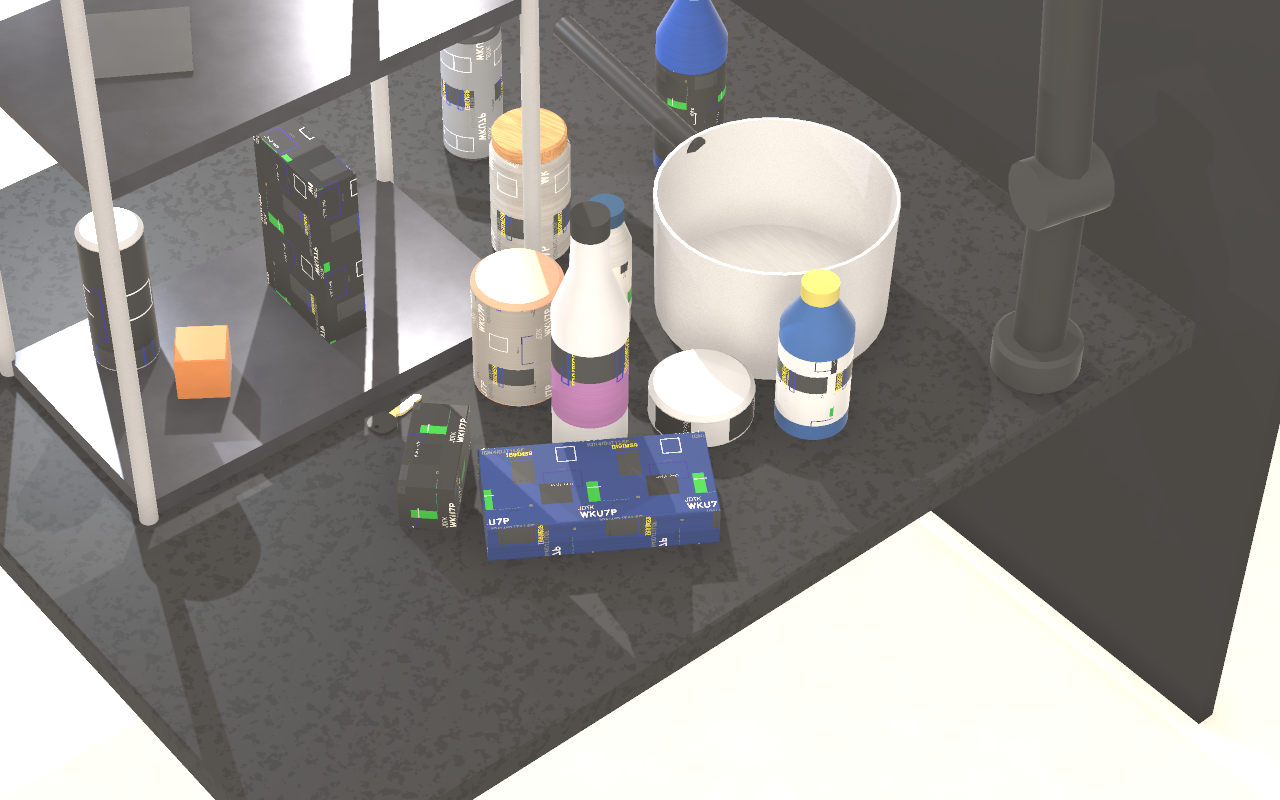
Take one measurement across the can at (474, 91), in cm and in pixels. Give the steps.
True size ≈ 5.2 cm
Edges: (442, 92), (502, 91)
Size in pixels = √((502 - 442)² + (92 - 91)²) = 60 px
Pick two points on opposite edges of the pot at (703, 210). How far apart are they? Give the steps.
True size ≈ 18.3 cm
Edges: (658, 317), (742, 120)
Size in pixels = √((742 - 658)² + (317 - 120)²) = 214 px
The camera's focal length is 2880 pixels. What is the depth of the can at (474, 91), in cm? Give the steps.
Distance from the camera = focal length · true size / size in pixels = 2880 · 5.2 / 60 = 249.6 cm
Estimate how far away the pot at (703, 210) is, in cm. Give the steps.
Distance from the camera = focal length · true size / size in pixels = 2880 · 18.3 / 214 = 246.3 cm
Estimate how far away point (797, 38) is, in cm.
287.3
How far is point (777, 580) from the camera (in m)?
2.17
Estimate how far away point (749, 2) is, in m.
2.91
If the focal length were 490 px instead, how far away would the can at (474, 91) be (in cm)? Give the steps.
Distance from the camera = focal length · true size / size in pixels = 490 · 5.2 / 60 = 42.5 cm
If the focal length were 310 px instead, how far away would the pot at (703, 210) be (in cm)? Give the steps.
Distance from the camera = focal length · true size / size in pixels = 310 · 18.3 / 214 = 26.5 cm
